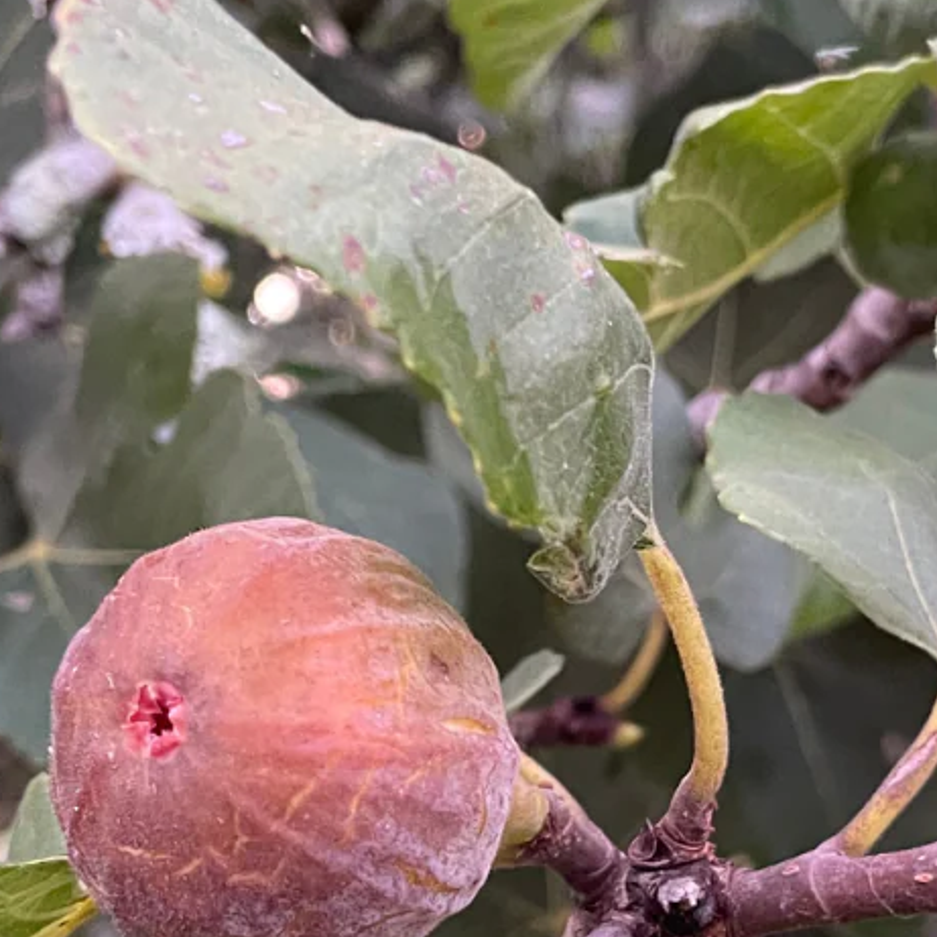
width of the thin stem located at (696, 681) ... 0.4 cm
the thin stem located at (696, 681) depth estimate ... 26.7 cm
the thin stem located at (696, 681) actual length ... 3.3 cm
